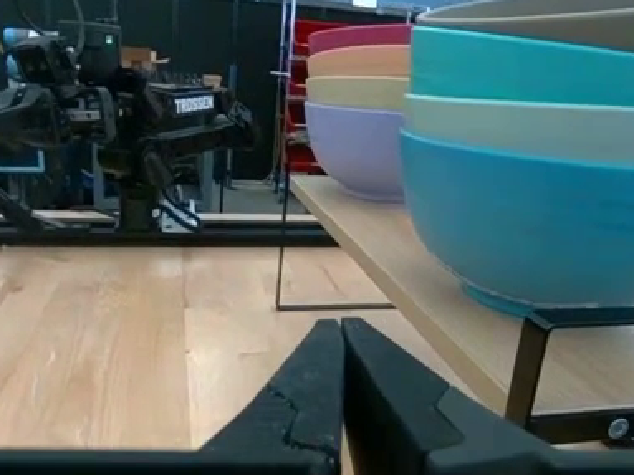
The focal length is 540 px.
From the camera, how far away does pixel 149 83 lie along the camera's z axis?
2.240ft

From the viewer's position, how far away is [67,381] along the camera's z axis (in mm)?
415

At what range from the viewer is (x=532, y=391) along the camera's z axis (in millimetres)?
178

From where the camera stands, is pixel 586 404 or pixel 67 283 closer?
pixel 586 404

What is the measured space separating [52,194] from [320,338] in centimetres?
285.0

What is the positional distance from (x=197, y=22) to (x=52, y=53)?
15.153ft

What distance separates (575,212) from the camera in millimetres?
201

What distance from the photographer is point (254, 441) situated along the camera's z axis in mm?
58

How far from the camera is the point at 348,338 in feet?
0.308

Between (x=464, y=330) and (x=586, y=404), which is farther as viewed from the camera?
(x=464, y=330)

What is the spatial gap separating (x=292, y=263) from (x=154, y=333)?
0.260m

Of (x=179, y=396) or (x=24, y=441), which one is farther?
(x=179, y=396)

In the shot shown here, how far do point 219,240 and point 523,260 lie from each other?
23.57 inches

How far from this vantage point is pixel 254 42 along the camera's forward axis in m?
4.904

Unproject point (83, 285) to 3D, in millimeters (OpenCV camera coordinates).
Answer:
(-270, 55, 599)

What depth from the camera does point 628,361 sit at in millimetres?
212

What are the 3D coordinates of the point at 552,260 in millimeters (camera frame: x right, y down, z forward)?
(91, 9, 214)

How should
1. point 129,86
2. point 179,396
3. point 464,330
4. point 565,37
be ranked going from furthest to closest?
point 129,86
point 179,396
point 464,330
point 565,37

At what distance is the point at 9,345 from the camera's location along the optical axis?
0.461m

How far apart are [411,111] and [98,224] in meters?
0.628

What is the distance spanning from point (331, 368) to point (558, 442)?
5.89 inches

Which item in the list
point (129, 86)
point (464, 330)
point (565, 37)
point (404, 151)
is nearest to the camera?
point (565, 37)

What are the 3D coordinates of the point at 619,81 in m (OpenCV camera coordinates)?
(0.100, -0.051, 0.184)
